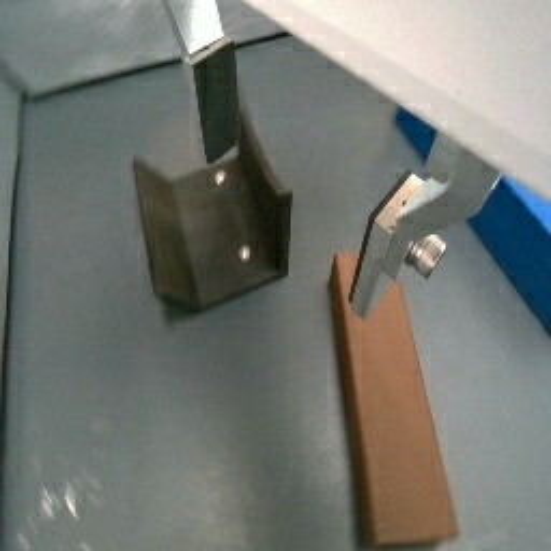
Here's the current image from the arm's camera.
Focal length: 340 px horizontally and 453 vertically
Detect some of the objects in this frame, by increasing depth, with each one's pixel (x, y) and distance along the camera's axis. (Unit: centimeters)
1. brown rectangular block: [401, 474]; 19.5 cm
2. blue block: [513, 224]; 27.2 cm
3. dark metal bracket: [218, 233]; 30.4 cm

